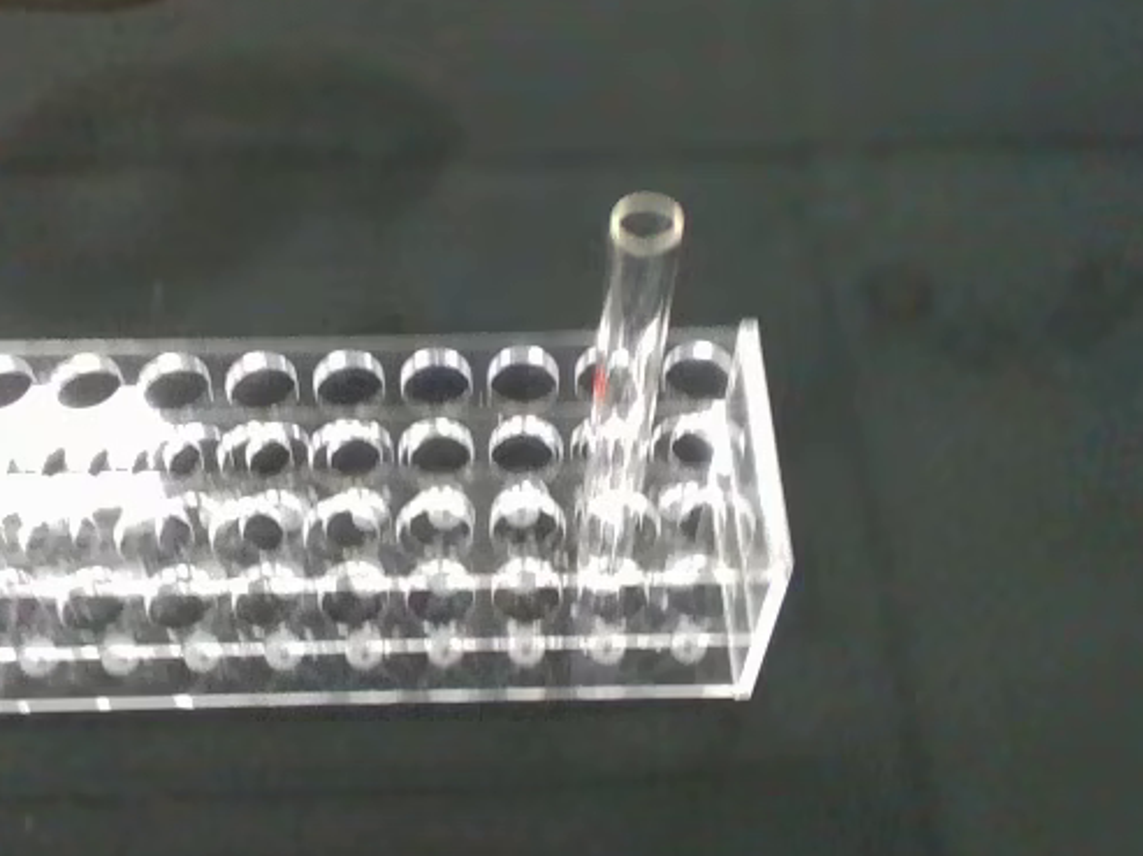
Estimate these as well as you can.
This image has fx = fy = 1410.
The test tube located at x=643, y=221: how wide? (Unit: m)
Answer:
0.016m
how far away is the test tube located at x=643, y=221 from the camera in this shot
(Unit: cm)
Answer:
31.6cm
